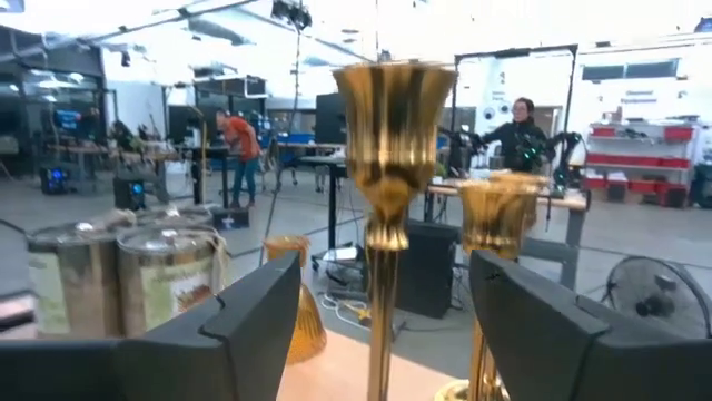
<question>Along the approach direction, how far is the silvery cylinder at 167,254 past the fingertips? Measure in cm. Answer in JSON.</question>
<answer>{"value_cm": 14.4}</answer>
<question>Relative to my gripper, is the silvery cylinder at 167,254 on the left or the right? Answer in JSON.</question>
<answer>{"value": "left"}</answer>
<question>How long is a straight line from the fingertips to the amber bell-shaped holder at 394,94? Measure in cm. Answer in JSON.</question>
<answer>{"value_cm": 5.0}</answer>
